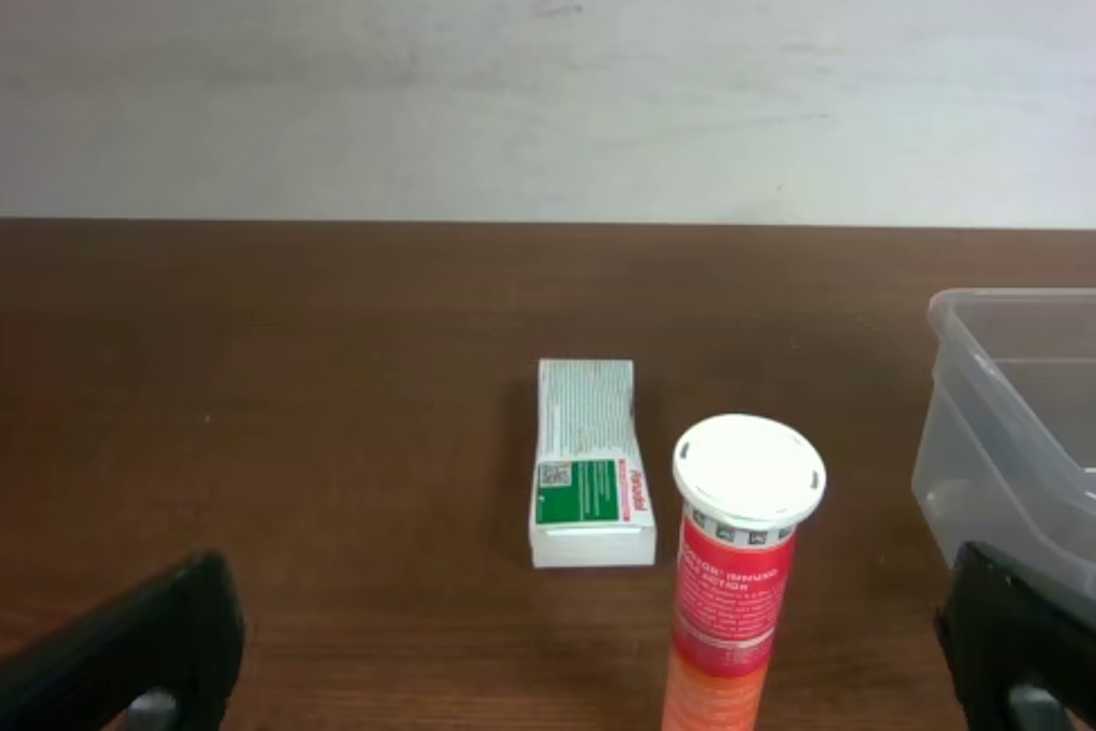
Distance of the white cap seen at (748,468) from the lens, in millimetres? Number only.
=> 162
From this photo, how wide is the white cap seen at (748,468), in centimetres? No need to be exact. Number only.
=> 3
